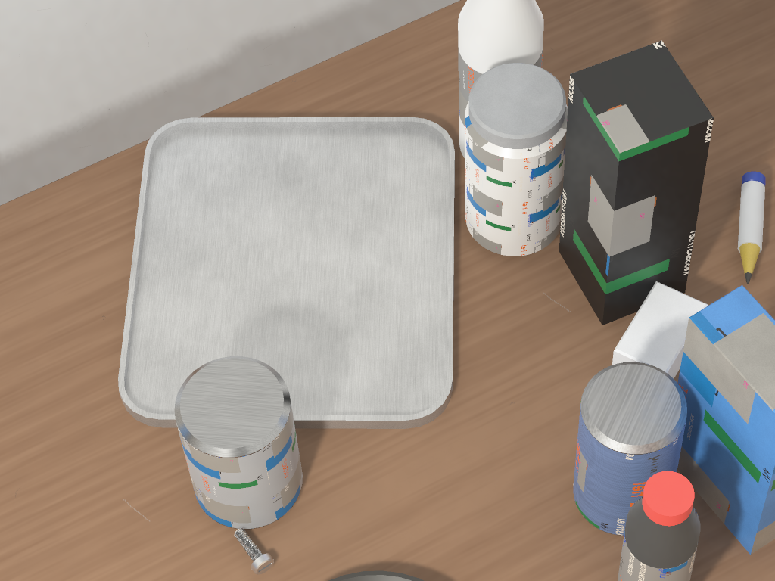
Which object has the greater depth, the spot at (505, 254) or the can at (625, 439)?
1) the spot at (505, 254) 2) the can at (625, 439)
1
How far is the tray at (297, 265) from me, looking through this camera?
1) 91 cm 2) 142 cm
2
How far from the camera would you say the spot at (206, 175) is?
1) 477 cm 2) 147 cm 3) 265 cm 4) 82 cm
2
Is the spot at (590, 421) more distant from the camera than 300 cm?
1) Yes 2) No
2
So how far is the spot at (743, 459) from the can at (625, 439)?
1) 4 cm 2) 8 cm
2
So how far away from us is the spot at (192, 181) in this picture?
1) 147 cm 2) 317 cm
1
Please give distance of the spot at (192, 181) from the bottle at (661, 532).
1) 49 cm 2) 106 cm
1
